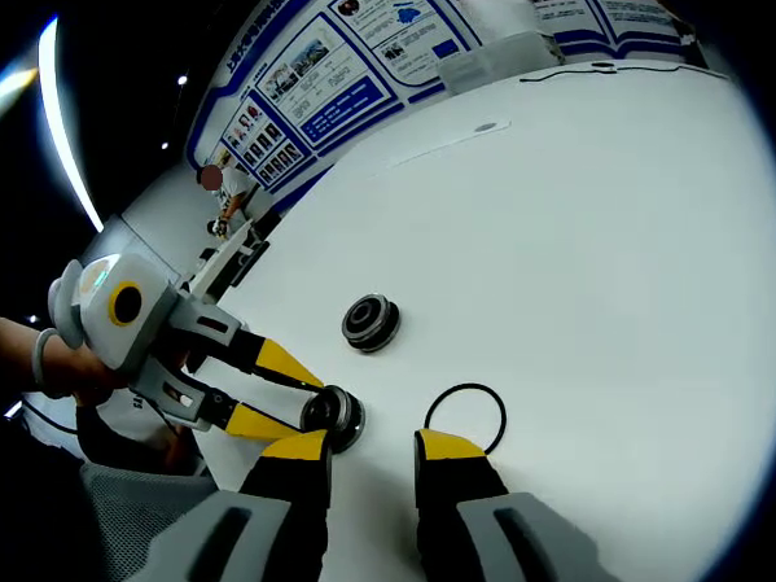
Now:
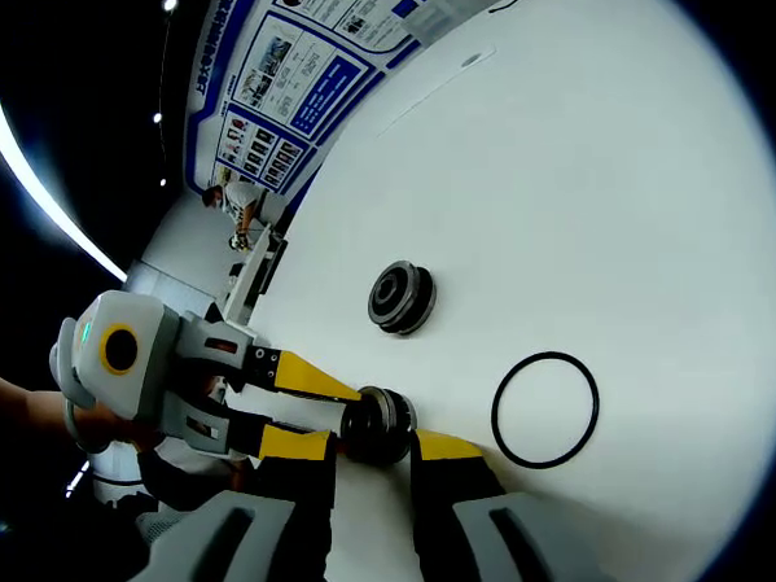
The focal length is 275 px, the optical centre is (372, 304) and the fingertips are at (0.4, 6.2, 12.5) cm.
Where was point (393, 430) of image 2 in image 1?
[348, 422]
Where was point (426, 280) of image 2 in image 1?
[394, 314]
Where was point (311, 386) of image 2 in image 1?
[287, 371]
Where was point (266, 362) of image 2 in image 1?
[250, 345]
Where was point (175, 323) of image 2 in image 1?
[174, 296]
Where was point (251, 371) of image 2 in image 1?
[235, 350]
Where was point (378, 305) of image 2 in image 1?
[352, 324]
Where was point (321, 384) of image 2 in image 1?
[296, 371]
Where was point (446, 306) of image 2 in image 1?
[406, 337]
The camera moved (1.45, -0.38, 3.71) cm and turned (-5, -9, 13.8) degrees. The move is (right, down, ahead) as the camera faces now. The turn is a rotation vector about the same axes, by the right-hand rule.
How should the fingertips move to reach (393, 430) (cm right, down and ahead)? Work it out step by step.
Match in image 1: (348, 422)
Lens distortion: small
With the camera's turn undone = (348, 422) rotated by (5, 9, -13.8) degrees = (416, 392)
Disparity in y = 392 − 430 = -38 px
Pixels from centre = 392 − 304 = 88 px
Depth = (focal length × move down − pixels from centre × move ahead) / disparity = (275 × (-0.38) − 88 × 3.71) / (-38) = (-104.5 − 326.48) / (-38) = -430.98 / (-38) = 11.3 cm
Right of the camera ≈ 0.9 cm
Down from the camera ≈ 5.6 cm
Offset = (right, down, depth) − fingertips = (0.9, 5.6, 11.3) − (0.4, 6.2, 12.5) = (0.5, -0.6, -1.2) cm
Between the fingers? yes
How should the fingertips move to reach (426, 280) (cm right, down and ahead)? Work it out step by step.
Match in image 1: (394, 314)
Lens distortion: too large to triangulate
Depth by eye ≈ 15.3 cm
Right of the camera = (x − centre x) × depth / focal length = (426 − 372) × 15.3 / 275 = 3.0 cm
Down from the camera = (y − centre y) × depth / focal length = (280 − 304) × 15.3 / 275 = -1.3 cm
Offset = (right, down, depth) − fingertips = (3.0, -1.3, 15.3) − (0.4, 6.2, 12.5) = (2.6, -7.5, 2.8) cm
Between the fingers? no
